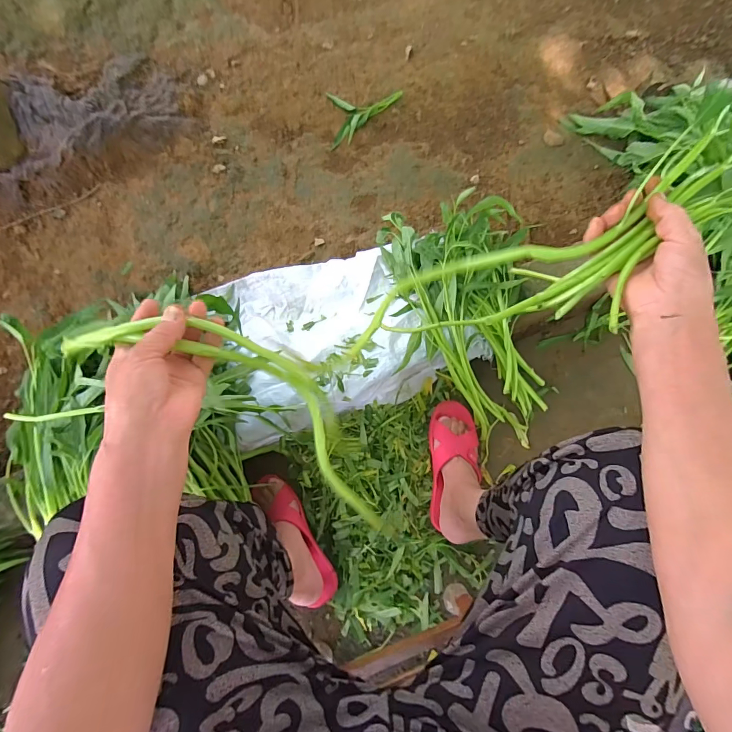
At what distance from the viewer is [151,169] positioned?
93.0 centimetres

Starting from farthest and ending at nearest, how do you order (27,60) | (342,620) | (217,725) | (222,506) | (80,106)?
(27,60) > (80,106) > (342,620) > (222,506) > (217,725)

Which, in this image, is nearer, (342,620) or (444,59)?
(342,620)

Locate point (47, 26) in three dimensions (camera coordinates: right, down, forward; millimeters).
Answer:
(-817, -872, 1019)

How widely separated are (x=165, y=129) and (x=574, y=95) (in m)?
1.017

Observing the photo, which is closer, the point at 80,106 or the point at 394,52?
the point at 80,106

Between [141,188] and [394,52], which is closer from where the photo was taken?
[141,188]

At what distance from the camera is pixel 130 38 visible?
1.041 m

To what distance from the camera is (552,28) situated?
109.1 cm

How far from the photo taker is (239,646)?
0.329 meters

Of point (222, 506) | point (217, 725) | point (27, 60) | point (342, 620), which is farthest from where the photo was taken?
point (27, 60)

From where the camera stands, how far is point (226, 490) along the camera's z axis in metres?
0.652

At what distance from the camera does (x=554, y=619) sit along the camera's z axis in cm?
32.9

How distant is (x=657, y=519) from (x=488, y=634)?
17.7 centimetres

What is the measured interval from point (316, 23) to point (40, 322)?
104.2cm

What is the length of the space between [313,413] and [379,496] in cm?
40.7

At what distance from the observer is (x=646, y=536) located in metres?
0.304

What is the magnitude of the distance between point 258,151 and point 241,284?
0.368 m

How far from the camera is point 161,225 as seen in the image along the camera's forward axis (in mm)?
880

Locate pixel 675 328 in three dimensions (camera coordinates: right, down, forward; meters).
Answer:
(0.252, -0.031, 0.323)

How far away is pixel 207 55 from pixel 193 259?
2.006 feet

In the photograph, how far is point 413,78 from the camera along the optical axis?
3.384 ft

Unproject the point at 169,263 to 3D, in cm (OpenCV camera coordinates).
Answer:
(-41.9, -21.7, 84.5)
